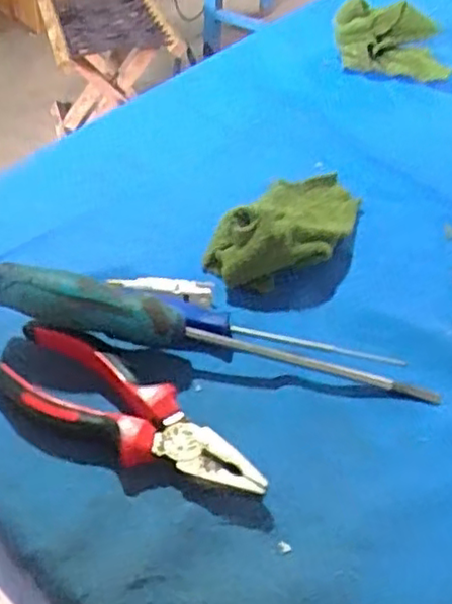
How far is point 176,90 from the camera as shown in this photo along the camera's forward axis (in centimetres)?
57.8

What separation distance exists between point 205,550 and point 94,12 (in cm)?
137.5

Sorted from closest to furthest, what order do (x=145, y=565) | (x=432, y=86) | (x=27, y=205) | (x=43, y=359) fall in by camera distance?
1. (x=145, y=565)
2. (x=43, y=359)
3. (x=27, y=205)
4. (x=432, y=86)

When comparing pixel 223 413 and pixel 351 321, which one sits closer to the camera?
pixel 223 413

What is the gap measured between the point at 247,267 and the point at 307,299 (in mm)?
44

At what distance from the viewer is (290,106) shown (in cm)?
57.5

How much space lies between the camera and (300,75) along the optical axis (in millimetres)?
612

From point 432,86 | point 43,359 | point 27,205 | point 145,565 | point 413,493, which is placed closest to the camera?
point 145,565

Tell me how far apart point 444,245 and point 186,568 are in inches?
11.04

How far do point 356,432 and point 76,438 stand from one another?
0.15 meters

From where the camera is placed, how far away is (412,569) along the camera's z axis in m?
0.32

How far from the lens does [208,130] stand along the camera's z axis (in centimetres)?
55.1

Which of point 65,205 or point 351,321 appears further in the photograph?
point 65,205

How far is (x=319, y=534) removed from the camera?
334mm

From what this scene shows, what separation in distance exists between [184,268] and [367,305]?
117 millimetres

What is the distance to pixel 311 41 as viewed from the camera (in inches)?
25.08

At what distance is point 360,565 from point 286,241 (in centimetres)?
18.1

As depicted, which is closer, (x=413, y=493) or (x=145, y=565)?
(x=145, y=565)

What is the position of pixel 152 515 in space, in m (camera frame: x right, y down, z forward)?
(-0.036, 0.102, 0.333)

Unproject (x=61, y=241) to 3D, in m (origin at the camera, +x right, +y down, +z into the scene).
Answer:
(-0.111, -0.041, 0.450)

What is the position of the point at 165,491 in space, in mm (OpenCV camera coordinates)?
(-30, 93, 341)

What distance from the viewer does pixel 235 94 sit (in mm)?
581

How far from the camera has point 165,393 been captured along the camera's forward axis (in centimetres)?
35.5
